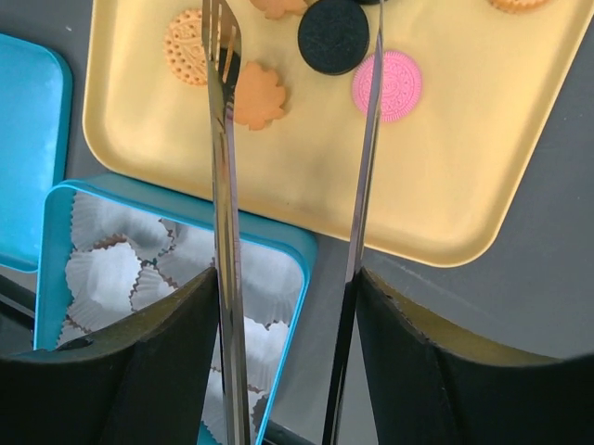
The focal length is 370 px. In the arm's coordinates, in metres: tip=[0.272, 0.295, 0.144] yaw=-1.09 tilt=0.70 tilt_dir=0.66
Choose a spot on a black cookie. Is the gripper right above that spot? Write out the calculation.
Black cookie: pixel (332, 34)
Where the gripper would land: (314, 222)
Error right in the image ≈ 0.011 m
Error up in the image ≈ 0.124 m
Image right, in the arm's axes = (cos(yaw), sin(yaw)) = (cos(-1.09), sin(-1.09)) = (0.462, -0.887)
Image up, in the arm's axes = (-sin(yaw), cos(yaw)) = (0.887, 0.462)
Move = error right × image right + error up × image up = 0.011 × (0.462, -0.887) + 0.124 × (0.887, 0.462) = (0.115, 0.048) m
Goal = tip + move = (0.272, 0.295) + (0.115, 0.048) = (0.387, 0.343) m
Length of the move = √(0.115² + 0.048²) = 0.125 m
Lined up (within 0.02 m)? 0.125 ≥ 0.02, so no
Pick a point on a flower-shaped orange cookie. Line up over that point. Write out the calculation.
Flower-shaped orange cookie: pixel (261, 97)
Where the gripper would land: (314, 222)
Error right in the image ≈ -0.036 m
Error up in the image ≈ 0.086 m
Image right, in the arm's axes = (cos(yaw), sin(yaw)) = (cos(-1.09), sin(-1.09)) = (0.462, -0.887)
Image up, in the arm's axes = (-sin(yaw), cos(yaw)) = (0.887, 0.462)
Move = error right × image right + error up × image up = -0.036 × (0.462, -0.887) + 0.086 × (0.887, 0.462) = (0.060, 0.072) m
Goal = tip + move = (0.272, 0.295) + (0.060, 0.072) = (0.332, 0.367) m
Length of the move = √(0.060² + 0.072²) = 0.094 m
Lined up to begin with (within 0.02 m)? 0.094 ≥ 0.02, so no
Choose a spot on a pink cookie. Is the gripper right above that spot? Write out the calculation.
Pink cookie: pixel (403, 83)
Where the gripper would land: (314, 222)
Error right in the image ≈ 0.057 m
Error up in the image ≈ 0.094 m
Image right, in the arm's axes = (cos(yaw), sin(yaw)) = (cos(-1.09), sin(-1.09)) = (0.462, -0.887)
Image up, in the arm's axes = (-sin(yaw), cos(yaw)) = (0.887, 0.462)
Move = error right × image right + error up × image up = 0.057 × (0.462, -0.887) + 0.094 × (0.887, 0.462) = (0.110, -0.007) m
Goal = tip + move = (0.272, 0.295) + (0.110, -0.007) = (0.382, 0.288) m
Length of the move = √(0.110² + (-0.007)²) = 0.110 m
Lined up (within 0.02 m)? 0.110 ≥ 0.02, so no
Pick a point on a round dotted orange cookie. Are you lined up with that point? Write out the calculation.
Round dotted orange cookie: pixel (184, 50)
Where the gripper would land: (314, 222)
Error right in the image ≈ -0.090 m
Error up in the image ≈ 0.118 m
Image right, in the arm's axes = (cos(yaw), sin(yaw)) = (cos(-1.09), sin(-1.09)) = (0.462, -0.887)
Image up, in the arm's axes = (-sin(yaw), cos(yaw)) = (0.887, 0.462)
Move = error right × image right + error up × image up = -0.090 × (0.462, -0.887) + 0.118 × (0.887, 0.462) = (0.063, 0.134) m
Goal = tip + move = (0.272, 0.295) + (0.063, 0.134) = (0.335, 0.429) m
Length of the move = √(0.063² + 0.134²) = 0.148 m
Lined up (within 0.02 m)? 0.148 ≥ 0.02, so no
